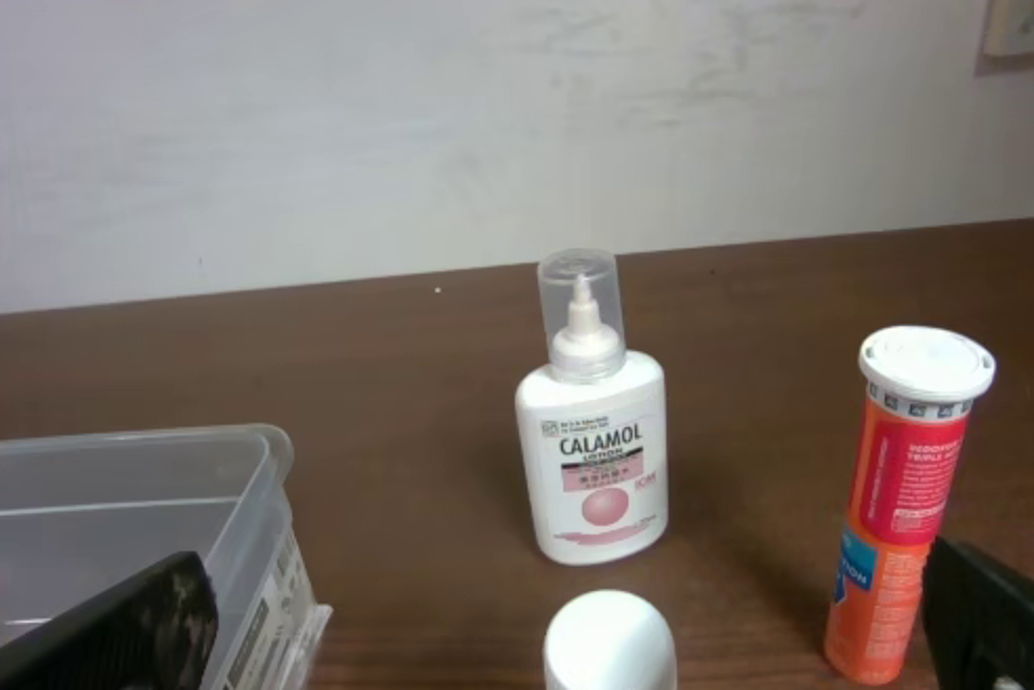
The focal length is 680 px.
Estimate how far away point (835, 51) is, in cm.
54.5
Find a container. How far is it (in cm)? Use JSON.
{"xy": [927, 369], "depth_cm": 19.0}
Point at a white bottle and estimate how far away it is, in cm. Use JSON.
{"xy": [591, 400], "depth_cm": 27.0}
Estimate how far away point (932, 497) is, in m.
0.204
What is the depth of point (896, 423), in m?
0.193
